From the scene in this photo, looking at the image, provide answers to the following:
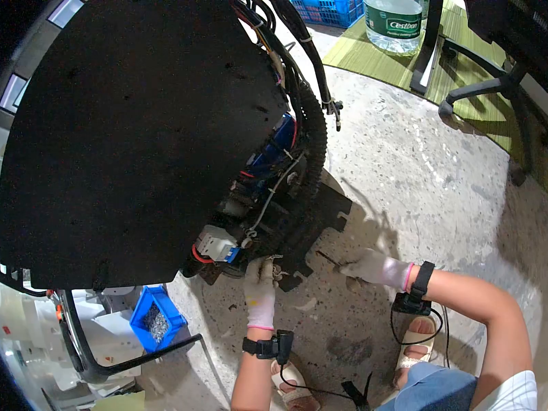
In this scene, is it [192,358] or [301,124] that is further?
[192,358]

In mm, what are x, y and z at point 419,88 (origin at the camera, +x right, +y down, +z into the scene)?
(473, -406, 502)

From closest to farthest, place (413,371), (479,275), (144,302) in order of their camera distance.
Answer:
1. (413,371)
2. (479,275)
3. (144,302)

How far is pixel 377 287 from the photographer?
1.542 feet

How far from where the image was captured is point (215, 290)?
635 millimetres

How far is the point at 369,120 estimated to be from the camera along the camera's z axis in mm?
565

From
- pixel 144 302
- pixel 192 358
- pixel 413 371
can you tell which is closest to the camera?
pixel 413 371

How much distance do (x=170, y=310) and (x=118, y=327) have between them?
33.2 centimetres

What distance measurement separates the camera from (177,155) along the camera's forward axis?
0.36 meters

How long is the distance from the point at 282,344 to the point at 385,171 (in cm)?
49.6

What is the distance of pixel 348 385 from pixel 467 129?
0.85 meters

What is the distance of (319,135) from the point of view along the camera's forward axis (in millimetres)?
387

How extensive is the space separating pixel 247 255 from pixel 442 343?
615mm

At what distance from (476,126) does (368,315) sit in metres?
0.71

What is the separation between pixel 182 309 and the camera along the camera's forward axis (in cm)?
67.1

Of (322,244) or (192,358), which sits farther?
(192,358)

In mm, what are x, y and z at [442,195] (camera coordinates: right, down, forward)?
(464, -34, 451)

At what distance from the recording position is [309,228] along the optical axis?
1.489 feet

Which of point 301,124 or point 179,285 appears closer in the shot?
point 301,124

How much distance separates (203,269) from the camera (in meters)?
0.43

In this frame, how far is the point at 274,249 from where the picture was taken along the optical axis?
0.45 metres

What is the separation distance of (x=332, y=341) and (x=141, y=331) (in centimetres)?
80.0

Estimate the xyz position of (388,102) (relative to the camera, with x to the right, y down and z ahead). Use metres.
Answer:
(0.363, -0.343, 0.555)
